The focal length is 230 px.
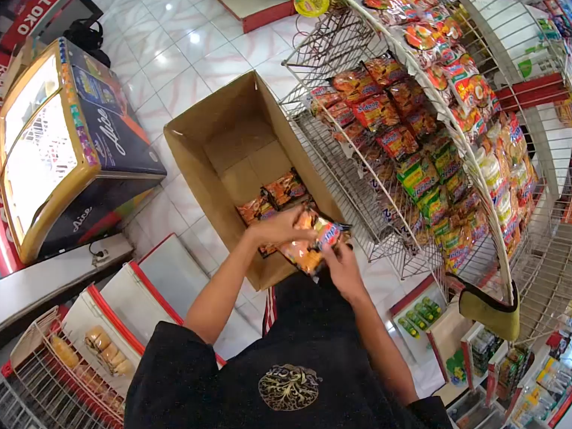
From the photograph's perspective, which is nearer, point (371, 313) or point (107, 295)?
point (371, 313)

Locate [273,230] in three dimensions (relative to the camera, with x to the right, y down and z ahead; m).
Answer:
(-0.026, 0.032, 0.469)

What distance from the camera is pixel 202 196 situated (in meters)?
0.569

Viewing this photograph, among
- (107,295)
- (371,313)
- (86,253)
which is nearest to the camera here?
(371,313)

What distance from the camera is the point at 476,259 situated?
2.018 ft

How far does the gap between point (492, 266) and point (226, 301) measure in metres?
0.850

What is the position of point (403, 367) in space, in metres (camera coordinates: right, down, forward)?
(0.231, 0.301, 0.335)

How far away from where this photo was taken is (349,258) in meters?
0.450

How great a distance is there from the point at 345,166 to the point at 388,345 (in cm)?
107.5

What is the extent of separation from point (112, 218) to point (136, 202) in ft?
0.577

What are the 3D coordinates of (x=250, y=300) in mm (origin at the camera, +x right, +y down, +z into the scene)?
(-222, 533, 1347)

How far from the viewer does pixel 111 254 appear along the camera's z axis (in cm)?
102.5

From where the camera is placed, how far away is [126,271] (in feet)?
2.531

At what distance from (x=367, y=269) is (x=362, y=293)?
120.0cm

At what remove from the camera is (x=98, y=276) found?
2.749 feet

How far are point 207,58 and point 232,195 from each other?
108.4cm

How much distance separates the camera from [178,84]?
4.002ft

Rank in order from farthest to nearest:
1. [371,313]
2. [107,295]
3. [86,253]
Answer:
1. [86,253]
2. [107,295]
3. [371,313]

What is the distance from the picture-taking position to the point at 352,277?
434mm

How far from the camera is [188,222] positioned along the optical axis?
131.9cm

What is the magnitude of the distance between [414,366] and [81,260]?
2.660 metres
